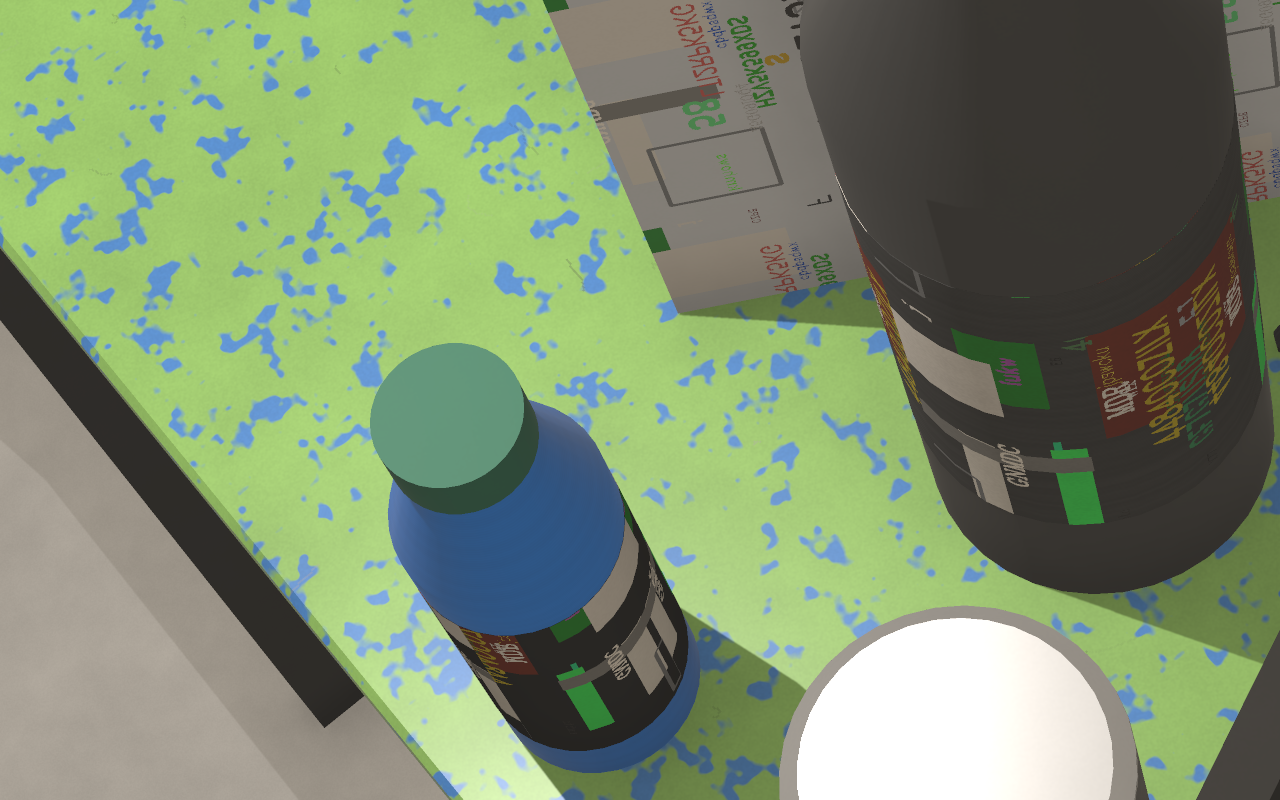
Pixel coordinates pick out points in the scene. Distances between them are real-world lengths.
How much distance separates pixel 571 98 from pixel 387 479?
104 mm

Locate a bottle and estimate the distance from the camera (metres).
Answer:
[532, 561], 0.768 metres

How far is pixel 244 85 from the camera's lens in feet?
3.135

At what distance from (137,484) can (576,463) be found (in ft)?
2.335

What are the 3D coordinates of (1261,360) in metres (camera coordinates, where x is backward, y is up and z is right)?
(-0.822, 0.008, 0.129)

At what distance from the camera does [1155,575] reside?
2.799 ft

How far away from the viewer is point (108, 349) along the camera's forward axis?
933 millimetres

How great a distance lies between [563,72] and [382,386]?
8.05 inches

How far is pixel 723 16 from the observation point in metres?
0.791

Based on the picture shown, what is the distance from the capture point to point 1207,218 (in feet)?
2.403

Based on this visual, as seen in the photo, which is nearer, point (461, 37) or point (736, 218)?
point (736, 218)

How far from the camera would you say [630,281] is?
2.996 feet

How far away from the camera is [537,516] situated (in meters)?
0.763

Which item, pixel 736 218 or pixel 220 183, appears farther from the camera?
pixel 220 183

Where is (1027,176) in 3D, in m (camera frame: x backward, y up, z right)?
(-0.688, 0.039, 0.067)

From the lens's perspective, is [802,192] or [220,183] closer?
[802,192]

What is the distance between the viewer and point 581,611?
0.789 metres

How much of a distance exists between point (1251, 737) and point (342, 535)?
0.853 feet
